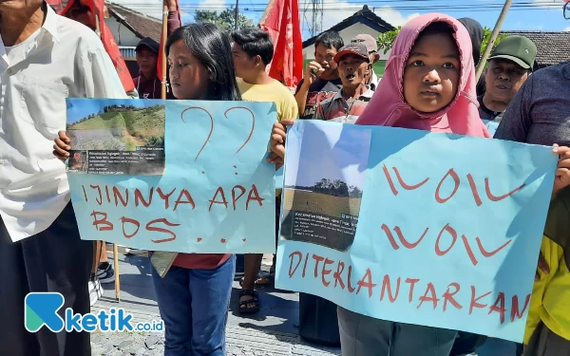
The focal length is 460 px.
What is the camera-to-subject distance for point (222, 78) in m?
1.86

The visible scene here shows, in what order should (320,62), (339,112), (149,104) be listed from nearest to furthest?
(149,104)
(339,112)
(320,62)

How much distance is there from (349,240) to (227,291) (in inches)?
29.3

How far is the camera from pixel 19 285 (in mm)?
2107

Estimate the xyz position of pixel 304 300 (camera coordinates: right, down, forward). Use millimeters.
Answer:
(121, 759, 2854)

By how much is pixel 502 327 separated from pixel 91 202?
1.49 m

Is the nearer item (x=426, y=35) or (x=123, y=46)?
(x=426, y=35)

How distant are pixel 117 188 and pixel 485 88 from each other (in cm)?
253

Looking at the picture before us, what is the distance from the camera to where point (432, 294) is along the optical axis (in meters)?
1.39

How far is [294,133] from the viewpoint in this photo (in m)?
1.50

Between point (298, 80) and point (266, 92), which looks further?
point (298, 80)

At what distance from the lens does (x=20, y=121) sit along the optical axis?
1862mm

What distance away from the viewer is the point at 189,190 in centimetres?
171

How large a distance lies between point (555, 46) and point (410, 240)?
28624 mm

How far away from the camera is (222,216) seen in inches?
67.0

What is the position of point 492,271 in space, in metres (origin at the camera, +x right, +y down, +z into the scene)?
(0.61, 0.28, 1.35)

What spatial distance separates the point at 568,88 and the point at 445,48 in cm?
39

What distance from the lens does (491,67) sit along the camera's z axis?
282 centimetres

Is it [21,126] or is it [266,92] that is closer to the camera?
[21,126]

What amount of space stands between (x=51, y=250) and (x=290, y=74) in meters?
2.78

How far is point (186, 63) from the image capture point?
1791 millimetres

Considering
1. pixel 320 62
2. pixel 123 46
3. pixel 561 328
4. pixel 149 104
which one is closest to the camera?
pixel 561 328

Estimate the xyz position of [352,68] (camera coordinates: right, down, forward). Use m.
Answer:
(0.43, -0.70, 2.93)
